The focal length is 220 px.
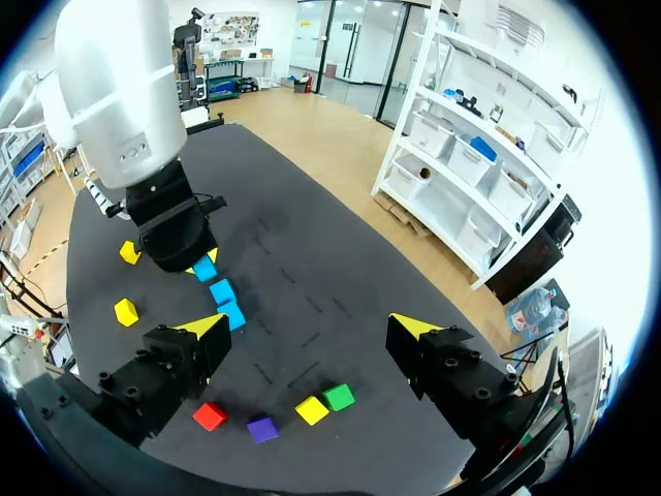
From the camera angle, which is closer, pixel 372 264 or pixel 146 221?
pixel 146 221

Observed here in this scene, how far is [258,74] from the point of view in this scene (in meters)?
2.858

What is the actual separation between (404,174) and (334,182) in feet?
1.922

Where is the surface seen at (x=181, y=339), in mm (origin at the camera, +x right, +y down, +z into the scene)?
(-52, 37, 65)

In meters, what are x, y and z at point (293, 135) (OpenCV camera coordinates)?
(-0.249, -1.134, 2.153)

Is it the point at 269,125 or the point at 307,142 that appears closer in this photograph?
the point at 307,142

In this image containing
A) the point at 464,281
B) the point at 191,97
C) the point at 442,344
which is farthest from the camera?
the point at 191,97

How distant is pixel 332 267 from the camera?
15.32 inches

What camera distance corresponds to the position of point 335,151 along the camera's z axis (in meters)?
2.071

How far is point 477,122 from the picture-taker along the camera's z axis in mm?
860

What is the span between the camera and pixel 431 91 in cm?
97.0

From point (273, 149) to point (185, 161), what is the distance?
271 mm

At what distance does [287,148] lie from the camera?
6.488ft

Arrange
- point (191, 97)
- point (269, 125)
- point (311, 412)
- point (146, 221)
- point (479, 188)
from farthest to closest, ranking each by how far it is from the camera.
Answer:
point (269, 125), point (191, 97), point (479, 188), point (311, 412), point (146, 221)

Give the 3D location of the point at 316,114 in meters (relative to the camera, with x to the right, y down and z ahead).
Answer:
(-0.006, -1.771, 2.683)

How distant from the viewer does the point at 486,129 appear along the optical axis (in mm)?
833

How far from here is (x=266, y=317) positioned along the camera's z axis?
31.3cm

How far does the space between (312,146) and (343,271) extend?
6.462ft

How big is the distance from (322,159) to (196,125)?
4.314 ft

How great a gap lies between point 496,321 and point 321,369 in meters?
1.608

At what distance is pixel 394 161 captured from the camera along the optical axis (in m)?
1.421

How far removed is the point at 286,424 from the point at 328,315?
0.602 feet
